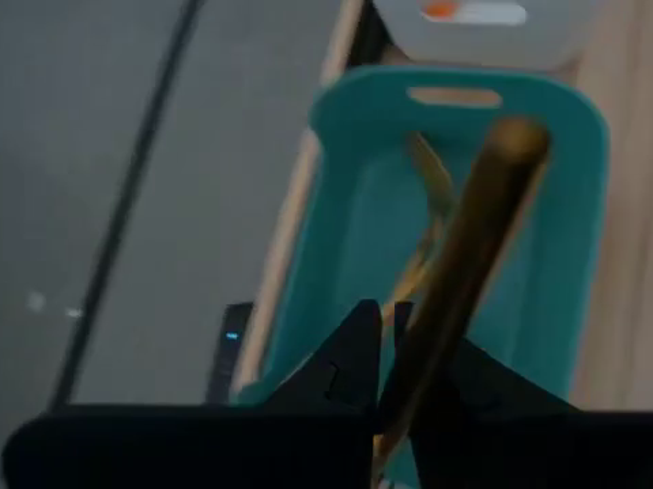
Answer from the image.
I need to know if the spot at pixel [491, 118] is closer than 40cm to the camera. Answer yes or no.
Yes.
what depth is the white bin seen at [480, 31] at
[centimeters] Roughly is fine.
24cm.
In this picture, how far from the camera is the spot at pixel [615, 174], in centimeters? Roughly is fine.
25cm.
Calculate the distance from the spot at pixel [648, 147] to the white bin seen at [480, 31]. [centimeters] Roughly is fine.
12cm.
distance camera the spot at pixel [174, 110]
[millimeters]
1481mm.
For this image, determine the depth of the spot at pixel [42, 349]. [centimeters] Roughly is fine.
144cm.
